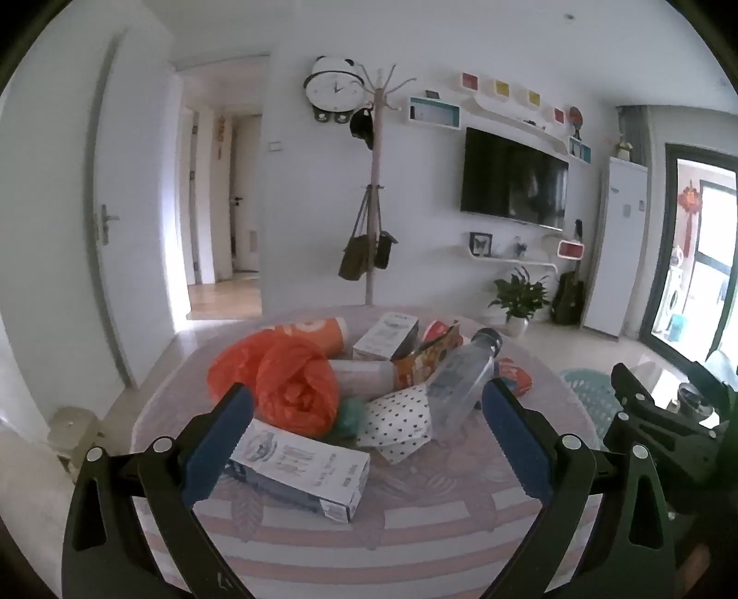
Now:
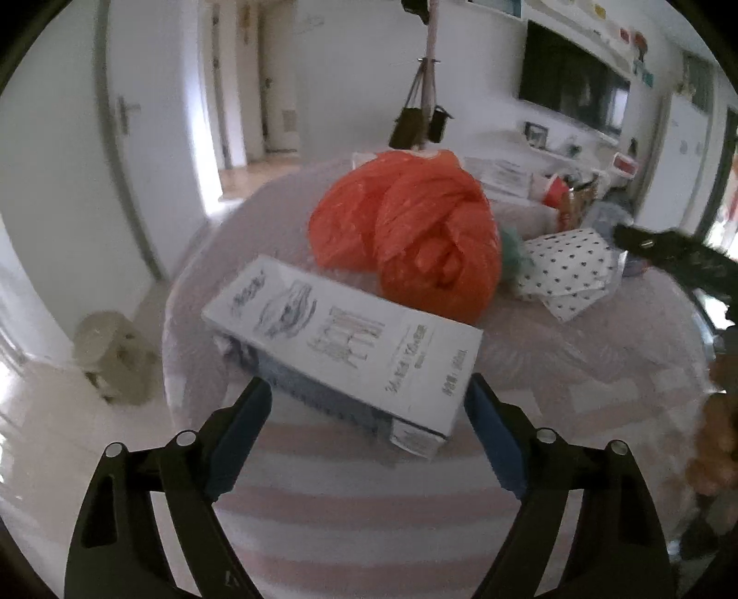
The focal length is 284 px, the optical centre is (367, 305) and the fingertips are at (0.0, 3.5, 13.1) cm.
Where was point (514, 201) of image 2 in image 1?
[367, 368]
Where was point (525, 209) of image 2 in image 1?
[374, 374]
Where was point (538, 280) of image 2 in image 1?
[372, 435]
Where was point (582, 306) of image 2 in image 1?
[411, 450]
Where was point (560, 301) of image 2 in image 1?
[391, 448]
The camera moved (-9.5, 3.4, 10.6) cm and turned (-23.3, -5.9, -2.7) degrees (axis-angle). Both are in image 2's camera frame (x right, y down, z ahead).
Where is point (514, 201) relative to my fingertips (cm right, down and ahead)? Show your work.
In image 1: (367, 368)
Lens distortion: too large to triangulate
Depth by eye ~ 21.7 cm
Right of the camera ~ 13.1 cm
Down from the camera ~ -9.3 cm
From the fingertips = (right, down, depth) - fingertips = (13.1, -9.3, 21.7) - (0.0, 3.5, 13.1) = (13.1, -12.8, 8.6) cm
Between the fingers? no
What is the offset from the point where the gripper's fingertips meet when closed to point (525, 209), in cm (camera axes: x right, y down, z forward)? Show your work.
In image 1: (374, 374)
Lens distortion: too large to triangulate
Depth by eye ~ 21.7 cm
Right of the camera ~ 14.2 cm
Down from the camera ~ -8.6 cm
From the fingertips = (right, down, depth) - fingertips = (14.2, -8.6, 21.7) - (0.0, 3.5, 13.1) = (14.2, -12.1, 8.6) cm
Between the fingers? no
